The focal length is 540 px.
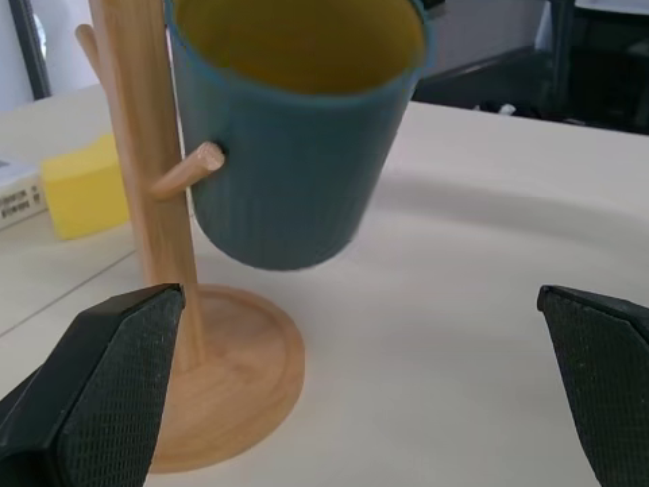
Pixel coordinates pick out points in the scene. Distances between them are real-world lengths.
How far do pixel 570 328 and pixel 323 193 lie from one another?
11.5 centimetres

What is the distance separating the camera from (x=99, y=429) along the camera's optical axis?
0.065 m

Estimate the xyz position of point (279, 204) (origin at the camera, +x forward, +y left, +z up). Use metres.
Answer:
(0.194, 0.016, 0.014)

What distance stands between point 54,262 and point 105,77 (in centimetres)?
23.0

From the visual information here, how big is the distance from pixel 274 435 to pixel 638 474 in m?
0.193

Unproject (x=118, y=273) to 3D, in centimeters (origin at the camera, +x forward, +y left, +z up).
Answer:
(35.7, 14.0, -2.0)

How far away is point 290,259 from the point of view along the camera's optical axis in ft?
0.768

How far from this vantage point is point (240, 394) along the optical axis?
9.92 inches

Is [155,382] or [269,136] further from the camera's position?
[269,136]

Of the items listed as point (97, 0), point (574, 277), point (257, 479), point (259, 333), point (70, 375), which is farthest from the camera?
point (574, 277)

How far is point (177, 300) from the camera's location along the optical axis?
9.9 cm

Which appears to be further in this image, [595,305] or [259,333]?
[259,333]

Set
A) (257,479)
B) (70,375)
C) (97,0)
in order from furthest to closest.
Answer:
(257,479)
(97,0)
(70,375)

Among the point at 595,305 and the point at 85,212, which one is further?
the point at 85,212

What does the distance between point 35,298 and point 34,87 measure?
775 millimetres

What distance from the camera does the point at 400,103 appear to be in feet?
0.586

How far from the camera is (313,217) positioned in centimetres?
20.4

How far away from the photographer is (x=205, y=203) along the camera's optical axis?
21.2cm

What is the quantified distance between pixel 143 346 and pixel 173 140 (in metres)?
0.128

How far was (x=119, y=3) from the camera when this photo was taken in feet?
0.544

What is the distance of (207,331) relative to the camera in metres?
0.288

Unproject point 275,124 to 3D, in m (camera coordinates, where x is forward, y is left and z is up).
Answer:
(0.162, 0.015, 0.036)
